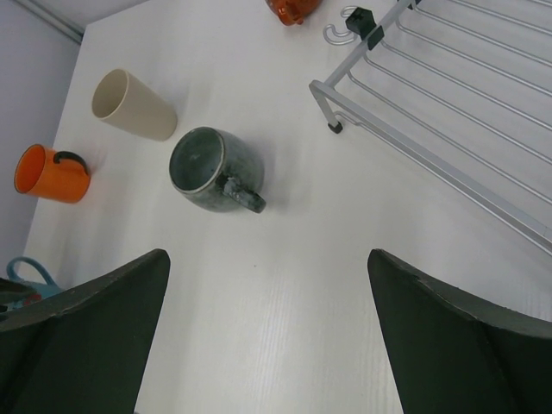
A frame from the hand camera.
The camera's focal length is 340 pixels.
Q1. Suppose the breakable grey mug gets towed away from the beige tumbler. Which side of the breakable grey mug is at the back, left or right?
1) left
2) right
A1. 1

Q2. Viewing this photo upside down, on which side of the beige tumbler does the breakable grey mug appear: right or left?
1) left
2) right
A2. 1

